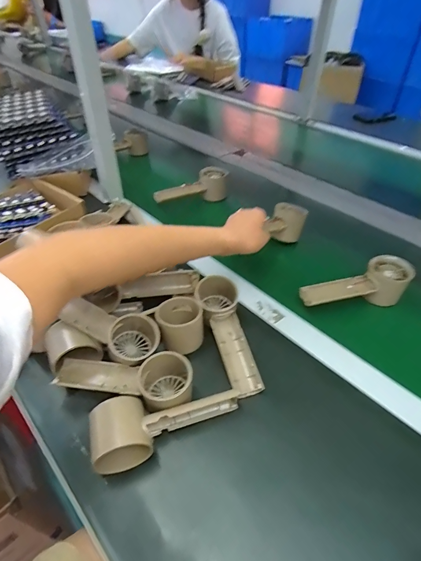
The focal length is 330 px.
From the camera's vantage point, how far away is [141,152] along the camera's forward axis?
3.027 ft

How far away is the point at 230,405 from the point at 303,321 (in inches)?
6.92

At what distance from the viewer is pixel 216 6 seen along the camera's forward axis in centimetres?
159.7

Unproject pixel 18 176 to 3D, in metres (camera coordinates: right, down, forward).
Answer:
(-0.376, -0.204, 0.646)

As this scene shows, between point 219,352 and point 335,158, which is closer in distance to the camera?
point 219,352

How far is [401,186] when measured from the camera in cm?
107.5

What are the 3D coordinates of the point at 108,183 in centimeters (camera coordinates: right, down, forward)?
(-21.6, -20.4, 69.6)

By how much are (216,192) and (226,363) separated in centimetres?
41.7

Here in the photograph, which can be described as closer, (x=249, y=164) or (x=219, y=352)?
(x=219, y=352)

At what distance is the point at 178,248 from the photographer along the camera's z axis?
0.379m

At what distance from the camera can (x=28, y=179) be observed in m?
0.655

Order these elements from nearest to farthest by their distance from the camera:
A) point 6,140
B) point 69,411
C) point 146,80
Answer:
point 69,411
point 6,140
point 146,80

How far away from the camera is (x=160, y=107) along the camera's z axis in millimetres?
1304

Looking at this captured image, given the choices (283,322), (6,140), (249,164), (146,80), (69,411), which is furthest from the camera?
(146,80)

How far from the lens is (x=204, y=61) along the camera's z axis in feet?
5.167

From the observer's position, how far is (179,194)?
2.251 feet

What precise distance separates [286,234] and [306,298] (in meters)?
0.155

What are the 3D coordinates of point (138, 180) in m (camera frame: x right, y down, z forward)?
(-0.192, -0.268, 0.883)

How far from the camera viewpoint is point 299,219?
22.87 inches

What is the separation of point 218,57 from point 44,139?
5.109ft

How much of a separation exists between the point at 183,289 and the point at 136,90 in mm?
1197

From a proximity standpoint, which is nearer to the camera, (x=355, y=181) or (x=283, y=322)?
(x=283, y=322)

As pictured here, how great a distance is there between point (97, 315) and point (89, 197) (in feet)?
1.371
